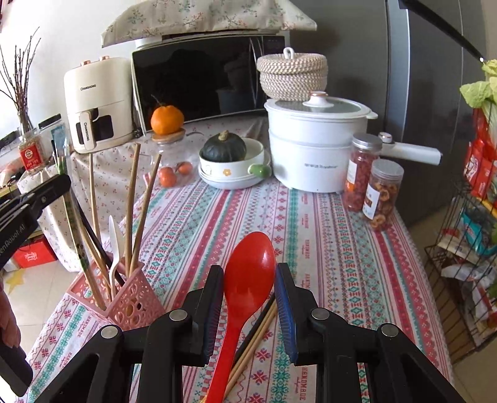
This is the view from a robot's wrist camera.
Prompt: Does moving the white plastic utensil seen at (115, 244) to the image centre require increasing its x-coordinate?
Response: Yes.

Prompt: If a depth image from this camera shows near things brighter, would the dark squash seen at (224, 145) appear darker than the red spoon seen at (248, 275)?
Response: Yes.

Prompt: If this photo were converted to a disparity image with closer points shown lighter, which would be lighter, the white plastic utensil seen at (115, 244) or the dark squash seen at (224, 145)?
Response: The white plastic utensil.

